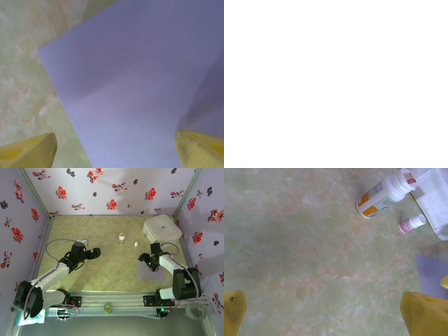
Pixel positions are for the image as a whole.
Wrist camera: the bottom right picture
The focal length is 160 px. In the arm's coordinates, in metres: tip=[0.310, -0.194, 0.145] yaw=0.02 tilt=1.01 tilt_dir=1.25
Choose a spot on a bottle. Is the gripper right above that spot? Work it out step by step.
Bottle: at (385, 193)
Going straight down, the gripper lands at: (275, 298)
Offset right in the image ≈ 0.149 m
Offset up in the image ≈ 0.174 m
Image right, in the arm's axes = (cos(yaw), sin(yaw)) = (cos(0.02), sin(0.02)) = (1.000, 0.020)
Image up, in the arm's axes = (-sin(yaw), cos(yaw)) = (-0.020, 1.000)
Move = offset right × image right + offset up × image up = 0.149 × (1.000, 0.020) + 0.174 × (-0.020, 1.000) = (0.146, 0.177) m
Target = tip + move = (0.310, -0.194) + (0.146, 0.177) = (0.456, -0.017) m
Length of the move = √(0.146² + 0.177²) = 0.229 m
Lined up (within 0.02 m)? 0.229 ≥ 0.02, so no
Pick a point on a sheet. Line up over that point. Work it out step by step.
Sheet: at (432, 272)
Going straight down, the gripper lands at: (275, 298)
Offset right in the image ≈ 0.377 m
Offset up in the image ≈ 0.075 m
Image right, in the arm's axes = (cos(yaw), sin(yaw)) = (cos(0.02), sin(0.02)) = (1.000, 0.020)
Image up, in the arm's axes = (-sin(yaw), cos(yaw)) = (-0.020, 1.000)
Move = offset right × image right + offset up × image up = 0.377 × (1.000, 0.020) + 0.075 × (-0.020, 1.000) = (0.376, 0.083) m
Target = tip + move = (0.310, -0.194) + (0.376, 0.083) = (0.686, -0.111) m
Length of the move = √(0.376² + 0.083²) = 0.385 m
Already lined up (within 0.02 m)? 0.385 ≥ 0.02, so no
